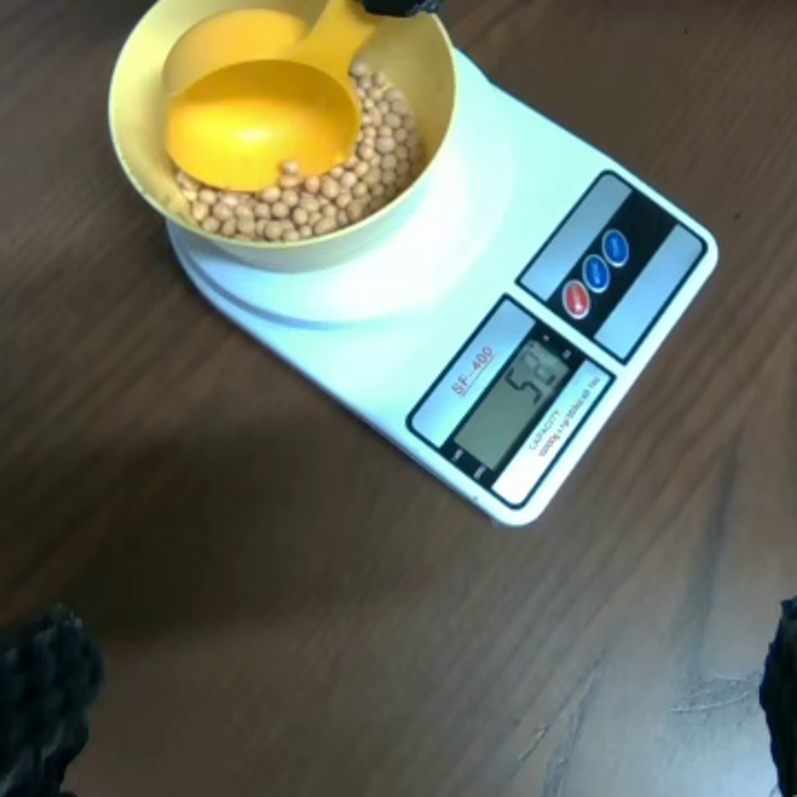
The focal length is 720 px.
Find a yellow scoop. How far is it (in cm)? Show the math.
Position in the image: (262, 107)
Edge pixels: (168, 103), (352, 91)
Size in the image = √((352 − 168)² + (103 − 91)²) = 184 px
Real size ≈ 6.2 cm
Depth = focal length × real size / size in the image = 720 × 6.2 / 184 = 24.3 cm
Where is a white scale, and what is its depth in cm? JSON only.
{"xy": [479, 333], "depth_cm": 28.2}
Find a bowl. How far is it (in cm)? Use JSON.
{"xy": [410, 45], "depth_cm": 26.2}
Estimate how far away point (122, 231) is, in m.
0.32
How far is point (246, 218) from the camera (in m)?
0.26
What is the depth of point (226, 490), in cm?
28.3
